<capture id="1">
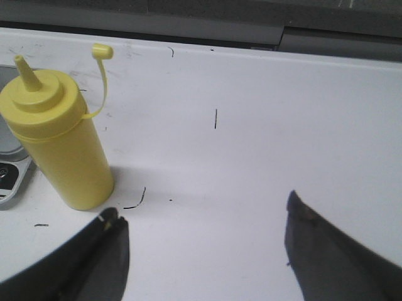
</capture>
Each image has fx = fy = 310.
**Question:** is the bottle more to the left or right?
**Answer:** left

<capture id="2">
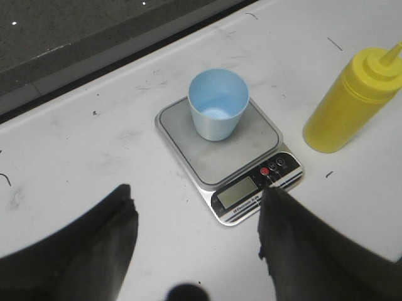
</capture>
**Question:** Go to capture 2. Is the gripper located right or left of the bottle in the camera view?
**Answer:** left

